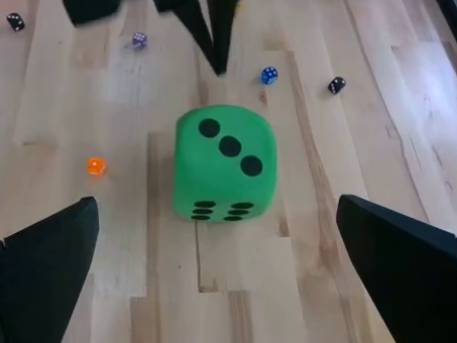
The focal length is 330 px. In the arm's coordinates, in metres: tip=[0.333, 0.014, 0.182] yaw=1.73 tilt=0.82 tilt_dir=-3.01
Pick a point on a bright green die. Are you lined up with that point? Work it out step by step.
Bright green die: pixel (225, 144)
Going straight down, the gripper lands at: (201, 281)
Error right in the image: about 0.014 m
Error up in the image: about 0.089 m
Image right, in the arm's axes = (cos(yaw), sin(yaw)) = (cos(1.73), sin(1.73)) = (-0.159, 0.987)
Image up, in the arm's axes = (-sin(yaw), cos(yaw)) = (-0.987, -0.159)
Move = error right * image right + error up * image up = 0.014 * (-0.159, 0.987) + 0.089 * (-0.987, -0.159) = (-0.090, 0.000) m
Target = tip + move = (0.333, 0.014) + (-0.090, 0.000) = (0.243, 0.014) m
Length of the move = sqrt((-0.090)^2 + 0.000^2) = 0.090 m
Lined up (within 0.02 m)? 0.090 >= 0.02, so no
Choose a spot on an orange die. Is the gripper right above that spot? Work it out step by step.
Orange die: pixel (95, 165)
Going straight down, the gripper lands at: (201, 281)
Error right in the image: about -0.099 m
Error up in the image: about 0.097 m
Image right, in the arm's axes = (cos(yaw), sin(yaw)) = (cos(1.73), sin(1.73)) = (-0.159, 0.987)
Image up, in the arm's axes = (-sin(yaw), cos(yaw)) = (-0.987, -0.159)
Move = error right * image right + error up * image up = -0.099 * (-0.159, 0.987) + 0.097 * (-0.987, -0.159) = (-0.080, -0.113) m
Target = tip + move = (0.333, 0.014) + (-0.080, -0.113) = (0.253, -0.099) m
Length of the move = sqrt((-0.080)^2 + (-0.113)^2) = 0.138 m
Lined up (within 0.02 m)? 0.138 >= 0.02, so no
